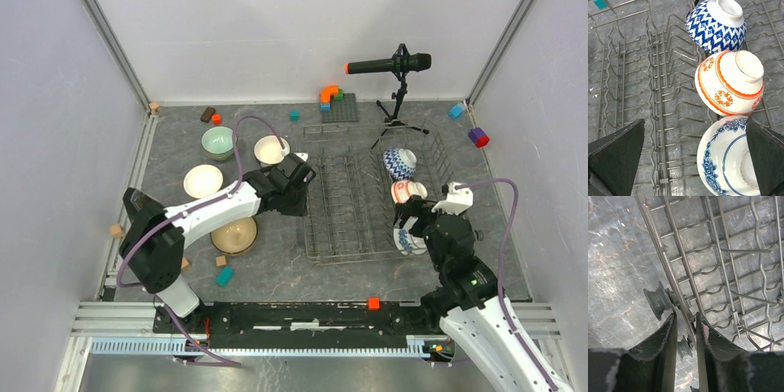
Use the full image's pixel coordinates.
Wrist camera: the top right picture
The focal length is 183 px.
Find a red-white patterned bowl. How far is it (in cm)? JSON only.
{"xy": [730, 83], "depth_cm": 24.2}
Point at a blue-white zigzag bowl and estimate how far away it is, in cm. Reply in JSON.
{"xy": [716, 25], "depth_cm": 28.4}
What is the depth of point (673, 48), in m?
0.398
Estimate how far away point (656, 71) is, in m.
0.392
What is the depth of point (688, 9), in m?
0.436
